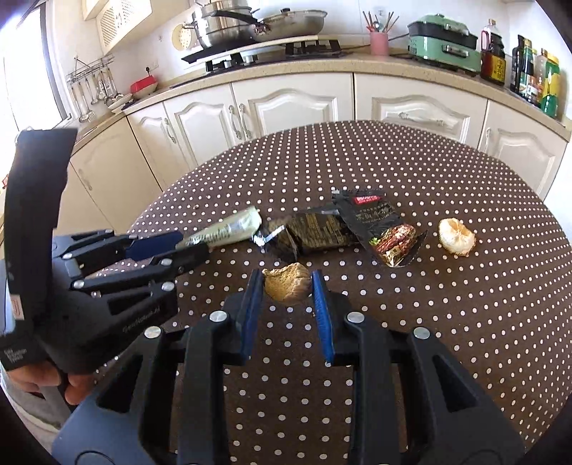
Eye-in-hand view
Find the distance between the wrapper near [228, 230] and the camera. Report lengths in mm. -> Maybe 176 mm.
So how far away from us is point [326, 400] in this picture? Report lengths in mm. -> Approximately 88 mm.
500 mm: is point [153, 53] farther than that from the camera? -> Yes.
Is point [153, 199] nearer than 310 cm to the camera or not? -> Yes.
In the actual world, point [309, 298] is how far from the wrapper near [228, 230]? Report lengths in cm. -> approx 8.5 cm
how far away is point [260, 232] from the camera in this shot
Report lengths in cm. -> The camera is 17.1 cm from point [260, 232].
